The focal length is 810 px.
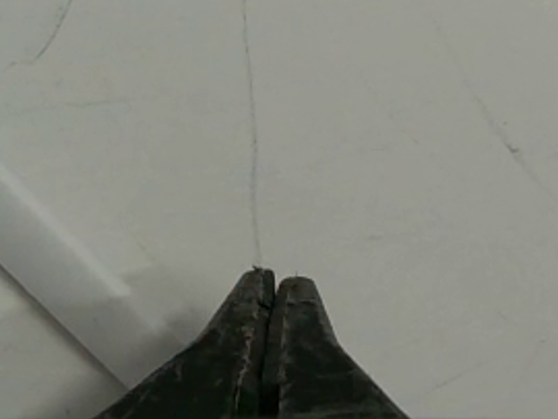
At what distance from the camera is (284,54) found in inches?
8.27

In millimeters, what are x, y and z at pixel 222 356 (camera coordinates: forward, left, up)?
(103, 7, -18)

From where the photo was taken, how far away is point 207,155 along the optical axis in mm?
181

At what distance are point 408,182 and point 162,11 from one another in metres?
0.076

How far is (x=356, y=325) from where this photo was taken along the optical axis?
0.597 ft

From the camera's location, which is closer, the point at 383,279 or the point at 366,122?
the point at 383,279

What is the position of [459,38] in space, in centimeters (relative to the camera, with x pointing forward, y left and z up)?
(25.9, -5.8, 5.5)

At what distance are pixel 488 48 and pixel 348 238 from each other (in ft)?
0.357

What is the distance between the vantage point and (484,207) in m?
0.226

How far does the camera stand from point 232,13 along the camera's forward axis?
207mm

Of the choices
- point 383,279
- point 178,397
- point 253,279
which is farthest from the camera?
point 383,279

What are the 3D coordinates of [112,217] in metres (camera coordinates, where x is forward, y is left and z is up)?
(0.161, 0.033, -0.002)

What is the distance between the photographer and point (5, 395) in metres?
0.135

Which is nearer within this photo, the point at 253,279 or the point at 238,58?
the point at 253,279

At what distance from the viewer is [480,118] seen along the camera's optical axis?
0.804 feet

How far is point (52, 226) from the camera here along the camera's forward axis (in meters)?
0.150

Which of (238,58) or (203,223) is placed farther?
(238,58)

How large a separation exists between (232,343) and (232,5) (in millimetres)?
123

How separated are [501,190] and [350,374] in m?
0.151

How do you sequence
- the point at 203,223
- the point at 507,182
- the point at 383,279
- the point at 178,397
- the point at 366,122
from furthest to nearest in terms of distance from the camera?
the point at 507,182 > the point at 366,122 > the point at 383,279 > the point at 203,223 > the point at 178,397

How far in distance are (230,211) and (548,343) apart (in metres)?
0.097

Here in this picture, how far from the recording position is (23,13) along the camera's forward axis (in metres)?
0.172

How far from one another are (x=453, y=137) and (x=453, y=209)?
0.085ft
